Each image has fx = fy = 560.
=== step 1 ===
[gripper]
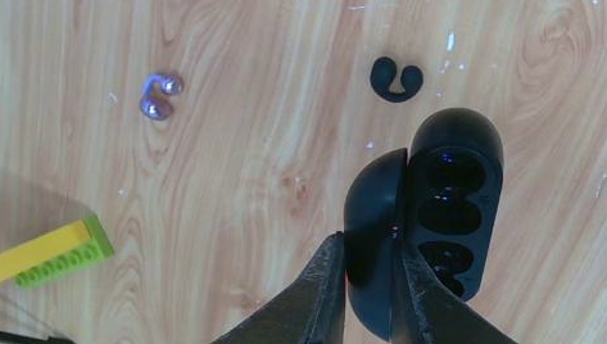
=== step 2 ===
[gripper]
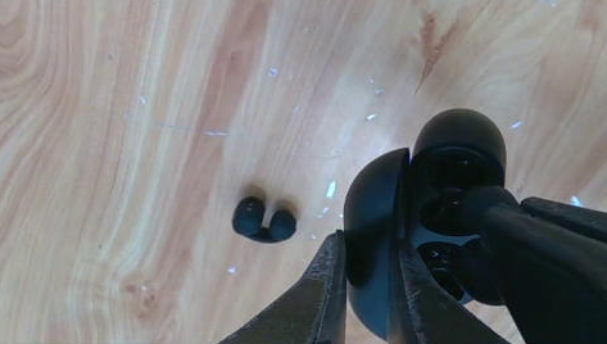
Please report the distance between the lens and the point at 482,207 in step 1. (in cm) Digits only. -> 13.8
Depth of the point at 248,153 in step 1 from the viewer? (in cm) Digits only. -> 34.0
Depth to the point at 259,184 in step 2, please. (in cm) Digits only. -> 24.0
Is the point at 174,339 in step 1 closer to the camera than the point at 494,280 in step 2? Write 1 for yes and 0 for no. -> 0
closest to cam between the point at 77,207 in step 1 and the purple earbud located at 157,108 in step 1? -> purple earbud located at 157,108 in step 1
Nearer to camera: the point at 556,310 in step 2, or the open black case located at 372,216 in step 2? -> point at 556,310 in step 2
